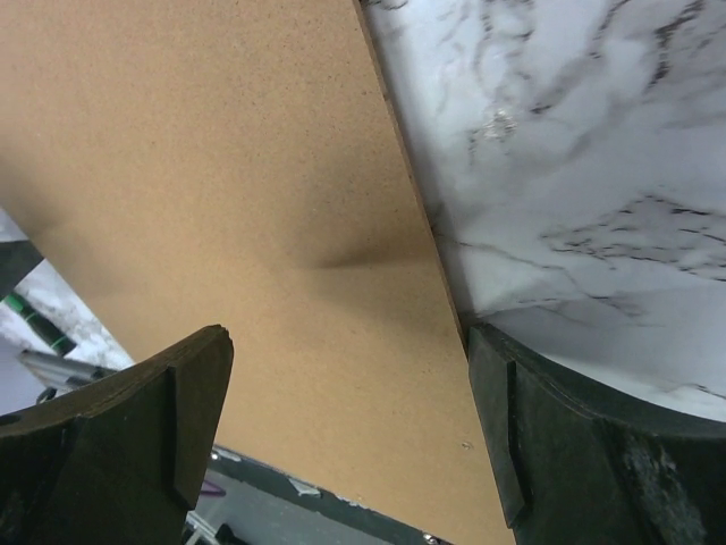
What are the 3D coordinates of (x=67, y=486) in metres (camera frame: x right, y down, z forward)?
(-0.045, 0.032, 0.066)

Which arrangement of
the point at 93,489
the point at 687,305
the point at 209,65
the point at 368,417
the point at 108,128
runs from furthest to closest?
the point at 368,417 → the point at 108,128 → the point at 209,65 → the point at 687,305 → the point at 93,489

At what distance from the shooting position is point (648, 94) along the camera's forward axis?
0.086 m

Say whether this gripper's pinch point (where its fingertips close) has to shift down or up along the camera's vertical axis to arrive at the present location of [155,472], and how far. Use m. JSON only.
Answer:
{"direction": "down", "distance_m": 0.022}

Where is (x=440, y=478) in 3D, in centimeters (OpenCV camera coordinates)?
(3.7, 10.1, 21.9)

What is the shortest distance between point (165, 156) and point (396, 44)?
0.106 metres

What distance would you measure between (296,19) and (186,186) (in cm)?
8.8

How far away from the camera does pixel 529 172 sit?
10.7 centimetres

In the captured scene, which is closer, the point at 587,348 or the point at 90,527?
the point at 90,527

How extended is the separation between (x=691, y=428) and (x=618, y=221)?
0.186ft

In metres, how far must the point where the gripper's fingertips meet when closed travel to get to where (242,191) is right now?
0.063

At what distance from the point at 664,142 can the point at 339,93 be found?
7.5cm

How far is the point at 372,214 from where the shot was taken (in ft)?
0.444

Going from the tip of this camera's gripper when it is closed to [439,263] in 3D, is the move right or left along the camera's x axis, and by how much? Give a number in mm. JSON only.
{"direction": "right", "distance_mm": 29}

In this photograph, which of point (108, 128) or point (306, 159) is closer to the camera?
point (306, 159)

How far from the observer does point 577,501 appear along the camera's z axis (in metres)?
0.072

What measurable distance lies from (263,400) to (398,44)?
21.9 centimetres

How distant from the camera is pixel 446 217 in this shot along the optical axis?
0.128 meters

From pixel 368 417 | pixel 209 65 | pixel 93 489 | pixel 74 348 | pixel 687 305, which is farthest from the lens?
pixel 74 348

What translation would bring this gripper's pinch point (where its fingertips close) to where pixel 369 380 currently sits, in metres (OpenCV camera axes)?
(0.007, 0.027, 0.045)

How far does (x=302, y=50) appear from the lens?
11.3cm

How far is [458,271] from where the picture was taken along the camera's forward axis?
0.138 metres

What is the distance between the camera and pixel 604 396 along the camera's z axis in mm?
83

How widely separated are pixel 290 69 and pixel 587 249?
90 mm

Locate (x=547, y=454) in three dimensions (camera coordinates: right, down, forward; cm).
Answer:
(3.5, 3.4, 8.4)

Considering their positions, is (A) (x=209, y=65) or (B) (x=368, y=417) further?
(B) (x=368, y=417)

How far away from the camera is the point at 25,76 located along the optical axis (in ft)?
0.594
